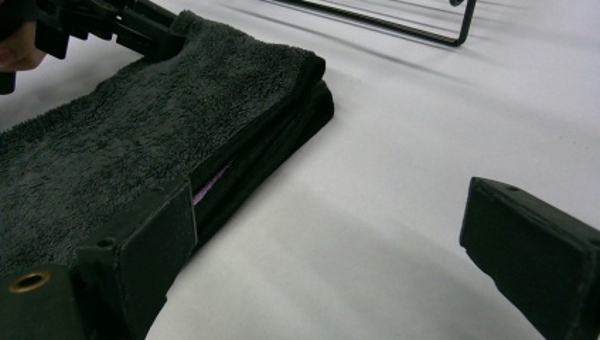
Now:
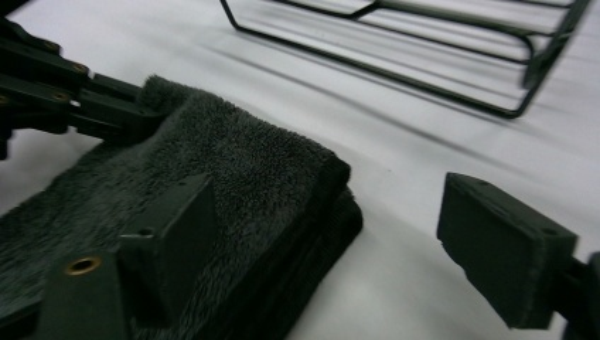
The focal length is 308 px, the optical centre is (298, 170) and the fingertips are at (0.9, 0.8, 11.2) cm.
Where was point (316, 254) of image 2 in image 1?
[296, 125]
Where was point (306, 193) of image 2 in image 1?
[292, 83]
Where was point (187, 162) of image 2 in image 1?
[204, 67]
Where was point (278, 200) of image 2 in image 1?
[270, 88]
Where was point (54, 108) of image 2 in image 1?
[102, 13]
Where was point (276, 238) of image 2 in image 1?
[266, 110]
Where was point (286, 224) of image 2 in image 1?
[275, 102]
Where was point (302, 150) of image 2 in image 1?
[291, 52]
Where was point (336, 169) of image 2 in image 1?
[313, 60]
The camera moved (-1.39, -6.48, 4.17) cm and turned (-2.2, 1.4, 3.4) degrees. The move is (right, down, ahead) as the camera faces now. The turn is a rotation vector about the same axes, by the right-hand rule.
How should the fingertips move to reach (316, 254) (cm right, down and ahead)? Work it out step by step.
Match in image 1: (296, 125)
Lens distortion: small
Without the rotation = (296, 125) rotated by (2.2, -1.4, -3.4) degrees = (285, 113)
Parallax in y = 113 − 254 = -141 px
Pixels from centre = 113 − 170 = -57 px
Depth = (focal length × move down − pixels from centre × move ahead) ÷ parallax = (308 × (-6.48) − (-57) × 4.17) ÷ (-141) = (-1995.84 − (-237.69)) ÷ (-141) = -1758.15 ÷ (-141) = 12.5 cm
Right of the camera = (x − centre x) × depth ÷ focal length = (316 − 298) × 12.5 ÷ 308 = 0.7 cm
Down from the camera = (y − centre y) × depth ÷ focal length = (254 − 170) × 12.5 ÷ 308 = 3.4 cm
From the fingertips = (right, down, depth) − fingertips = (0.7, 3.4, 12.5) − (0.9, 0.8, 11.2) = (-0.2, 2.6, 1.3) cm
Is that point where the fingertips would close? no
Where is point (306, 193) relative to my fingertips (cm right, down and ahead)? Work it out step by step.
Match in image 1: (292, 83)
Lens distortion: small
Without the rotation = (292, 83) rotated by (2.2, -1.4, -3.4) degrees = (279, 71)
Parallax in y = 71 − 193 = -122 px
Pixels from centre = 71 − 170 = -99 px
Depth = (focal length × move down − pixels from centre × move ahead) ÷ parallax = (308 × (-6.48) − (-99) × 4.17) ÷ (-122) = (-1995.84 − (-412.83)) ÷ (-122) = -1583.01 ÷ (-122) = 13.0 cm
Right of the camera = (x − centre x) × depth ÷ focal length = (306 − 298) × 13.0 ÷ 308 = 0.3 cm
Down from the camera = (y − centre y) × depth ÷ focal length = (193 − 170) × 13.0 ÷ 308 = 1.0 cm
From the fingertips = (right, down, depth) − fingertips = (0.3, 1.0, 13.0) − (0.9, 0.8, 11.2) = (-0.6, 0.2, 1.8) cm
Is that point where the fingertips would close? no
